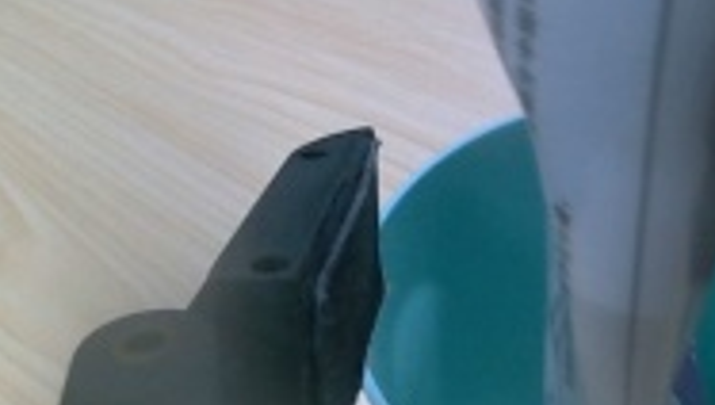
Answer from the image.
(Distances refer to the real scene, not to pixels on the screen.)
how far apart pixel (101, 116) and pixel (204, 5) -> approx. 3.6 in
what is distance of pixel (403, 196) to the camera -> approx. 6.2 in
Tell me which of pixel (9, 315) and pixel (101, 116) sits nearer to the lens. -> pixel (9, 315)
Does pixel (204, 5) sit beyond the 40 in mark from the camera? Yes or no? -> no
